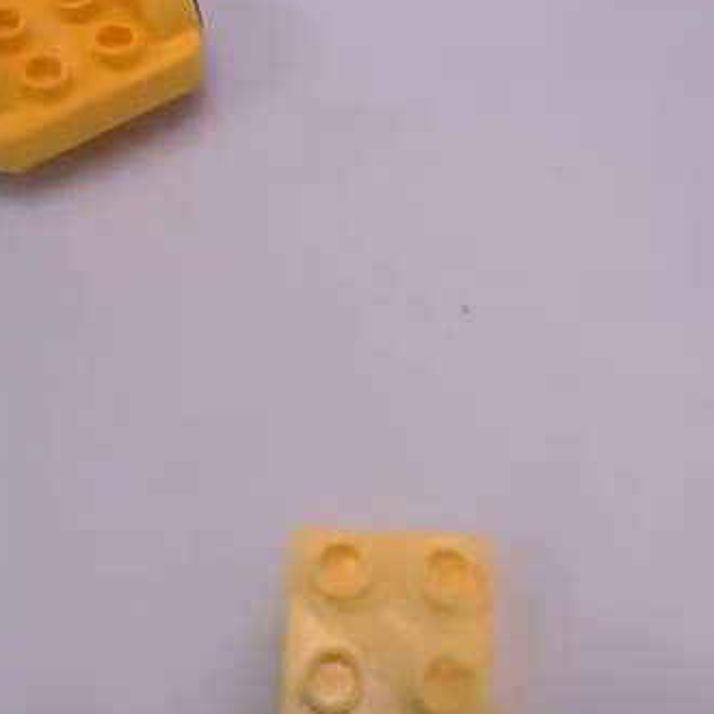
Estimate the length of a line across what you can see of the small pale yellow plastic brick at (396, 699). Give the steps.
Real span: about 3.0 cm
Edge pixels: (279, 697), (491, 702)
Span in the image = sqrt((491 - 279)^2 + (702 - 697)^2) = 212 px
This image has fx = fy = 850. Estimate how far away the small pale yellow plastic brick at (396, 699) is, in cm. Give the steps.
Depth = focal length * real span / span in the image = 850 * 3.0 / 212 = 12.0 cm
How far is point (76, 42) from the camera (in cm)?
17.2
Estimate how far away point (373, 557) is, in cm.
13.1
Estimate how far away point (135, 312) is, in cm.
16.9
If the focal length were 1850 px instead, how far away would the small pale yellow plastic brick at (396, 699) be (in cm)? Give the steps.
Depth = focal length * real span / span in the image = 1850 * 3.0 / 212 = 26.2 cm
